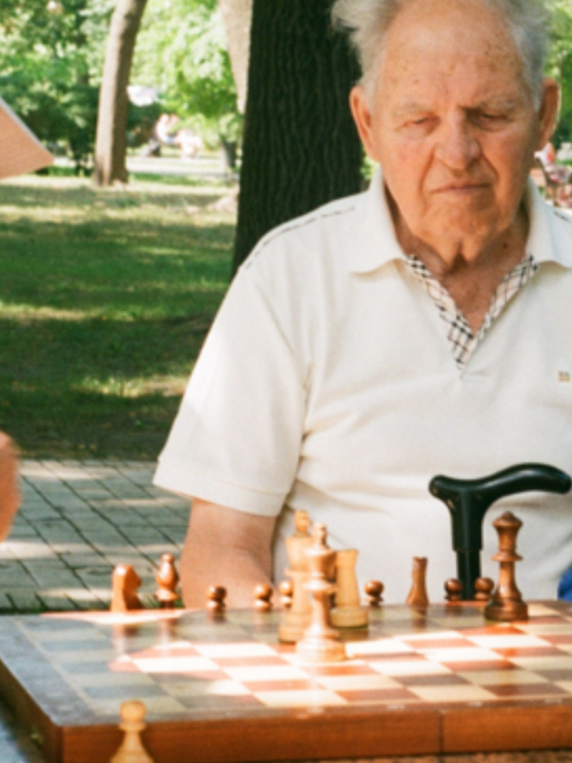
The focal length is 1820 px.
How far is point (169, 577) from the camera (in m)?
2.436
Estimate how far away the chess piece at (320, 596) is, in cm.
203.9
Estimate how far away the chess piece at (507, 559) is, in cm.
230.9
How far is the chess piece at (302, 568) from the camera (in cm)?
213.7
